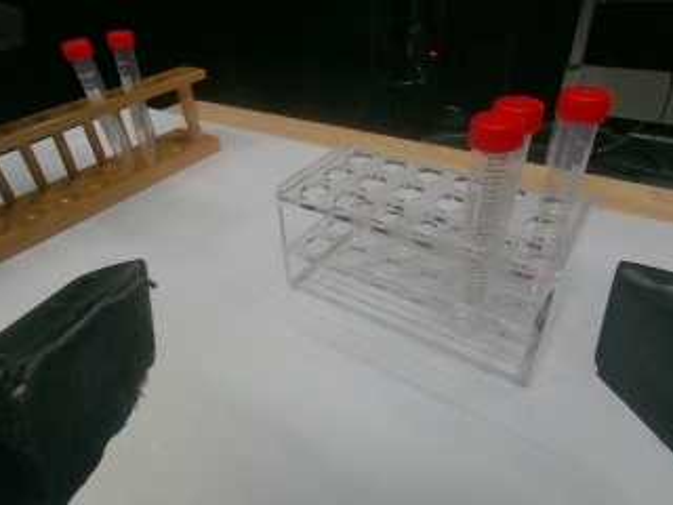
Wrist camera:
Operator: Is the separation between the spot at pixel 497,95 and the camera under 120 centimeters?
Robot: no
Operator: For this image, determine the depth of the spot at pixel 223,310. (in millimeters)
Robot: 289 millimeters
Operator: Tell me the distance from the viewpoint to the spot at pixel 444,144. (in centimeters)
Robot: 194.6 centimeters
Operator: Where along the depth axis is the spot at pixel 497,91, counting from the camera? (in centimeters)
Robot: 159.1 centimeters
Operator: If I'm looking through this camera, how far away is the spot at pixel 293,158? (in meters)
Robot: 0.465 meters
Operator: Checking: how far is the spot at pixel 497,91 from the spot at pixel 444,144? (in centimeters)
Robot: 38.2 centimeters
